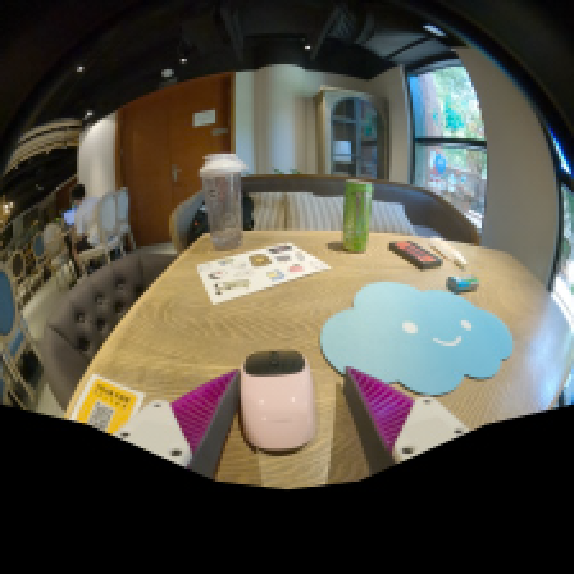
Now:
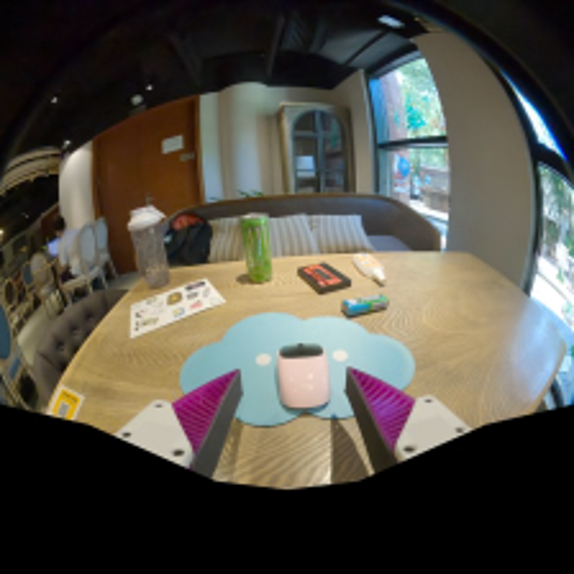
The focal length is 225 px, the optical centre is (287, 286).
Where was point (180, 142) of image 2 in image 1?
[213, 116]
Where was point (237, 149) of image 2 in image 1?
[272, 128]
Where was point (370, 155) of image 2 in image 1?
[407, 147]
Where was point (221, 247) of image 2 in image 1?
[265, 220]
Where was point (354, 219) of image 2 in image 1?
[398, 207]
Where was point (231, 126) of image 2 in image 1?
[268, 105]
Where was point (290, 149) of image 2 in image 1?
[329, 133]
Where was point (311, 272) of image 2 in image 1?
[403, 248]
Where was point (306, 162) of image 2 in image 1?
[343, 147]
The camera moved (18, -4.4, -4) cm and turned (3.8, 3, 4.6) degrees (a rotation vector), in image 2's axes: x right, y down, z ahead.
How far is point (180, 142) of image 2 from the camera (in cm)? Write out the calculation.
Match in image 1: (213, 116)
Lens distortion: too large to triangulate
Depth by eye ≈ 230.4 cm
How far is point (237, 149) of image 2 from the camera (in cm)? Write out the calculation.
Match in image 1: (272, 128)
Lens distortion: too large to triangulate
Depth by eye ≈ 237.2 cm
